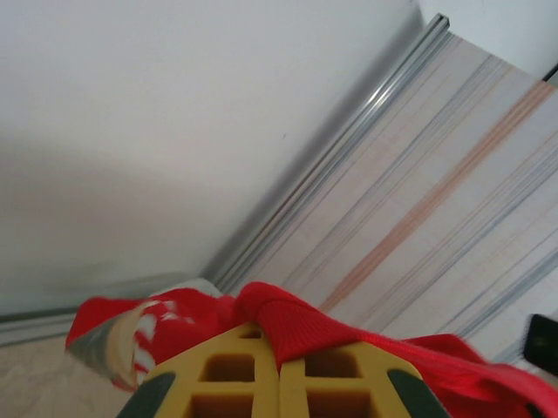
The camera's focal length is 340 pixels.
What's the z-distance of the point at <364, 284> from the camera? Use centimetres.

Approximately 78.2cm

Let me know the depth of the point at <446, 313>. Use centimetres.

Approximately 68.8cm

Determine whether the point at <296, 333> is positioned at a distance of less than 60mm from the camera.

Nope

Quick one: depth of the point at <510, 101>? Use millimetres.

Approximately 667mm

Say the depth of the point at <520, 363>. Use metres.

Approximately 0.618m

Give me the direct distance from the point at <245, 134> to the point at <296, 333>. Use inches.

Approximately 26.4in

